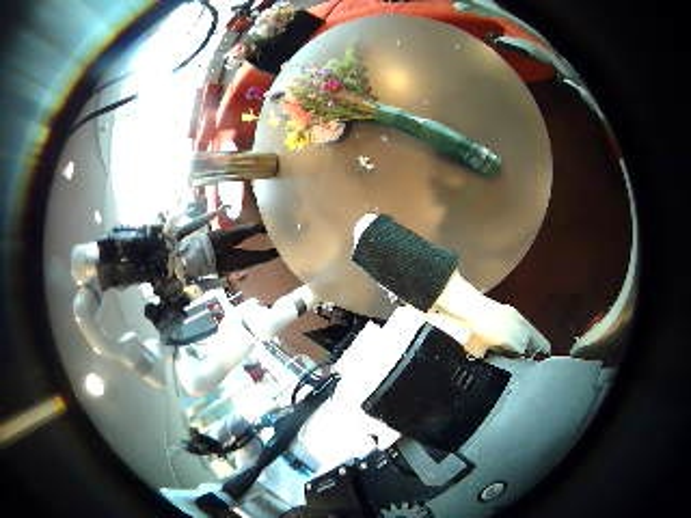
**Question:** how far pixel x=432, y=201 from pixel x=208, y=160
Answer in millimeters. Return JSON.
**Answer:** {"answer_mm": 548}

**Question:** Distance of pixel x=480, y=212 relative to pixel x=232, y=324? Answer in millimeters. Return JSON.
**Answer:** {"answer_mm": 712}

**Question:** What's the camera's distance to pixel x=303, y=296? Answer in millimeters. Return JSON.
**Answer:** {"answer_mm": 583}

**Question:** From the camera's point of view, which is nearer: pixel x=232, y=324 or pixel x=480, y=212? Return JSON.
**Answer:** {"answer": "pixel x=480, y=212"}

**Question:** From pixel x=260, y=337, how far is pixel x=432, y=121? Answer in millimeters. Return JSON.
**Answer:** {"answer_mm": 691}

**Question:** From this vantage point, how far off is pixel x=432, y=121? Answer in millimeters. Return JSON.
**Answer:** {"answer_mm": 191}

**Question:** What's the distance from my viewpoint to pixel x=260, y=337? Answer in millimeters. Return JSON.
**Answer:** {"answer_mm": 463}

